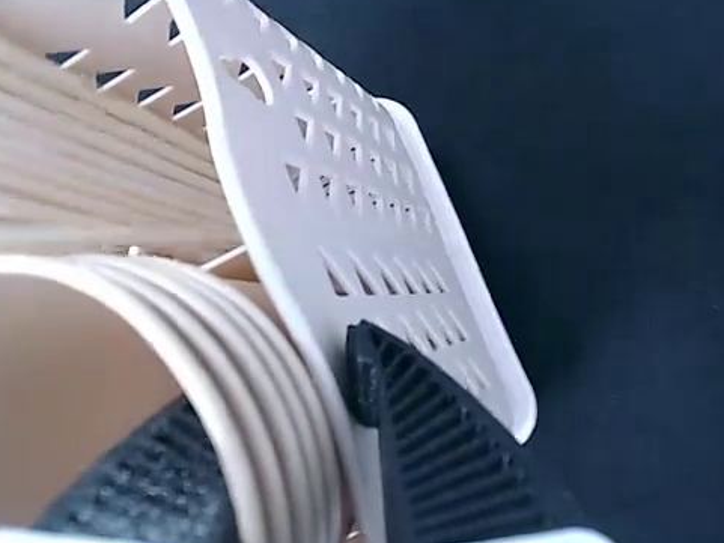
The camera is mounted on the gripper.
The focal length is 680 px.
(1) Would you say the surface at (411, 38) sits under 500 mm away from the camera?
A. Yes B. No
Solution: A
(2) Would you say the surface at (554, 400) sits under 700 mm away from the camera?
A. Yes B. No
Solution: A
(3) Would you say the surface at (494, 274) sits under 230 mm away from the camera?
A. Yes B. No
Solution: B
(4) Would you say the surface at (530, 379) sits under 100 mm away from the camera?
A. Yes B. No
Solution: B
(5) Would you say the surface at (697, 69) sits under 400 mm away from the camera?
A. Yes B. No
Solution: A
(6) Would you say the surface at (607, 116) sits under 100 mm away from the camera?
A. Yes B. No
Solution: B
